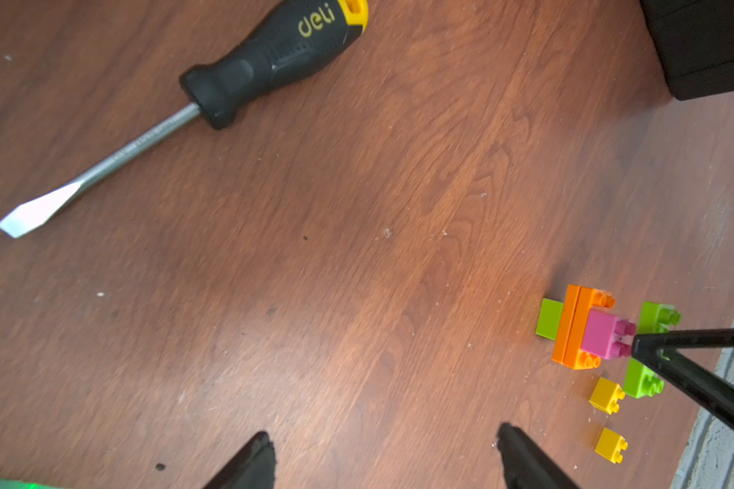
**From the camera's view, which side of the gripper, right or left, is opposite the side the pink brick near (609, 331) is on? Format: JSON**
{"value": "left"}

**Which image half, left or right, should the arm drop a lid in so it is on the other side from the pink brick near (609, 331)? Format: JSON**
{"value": "left"}

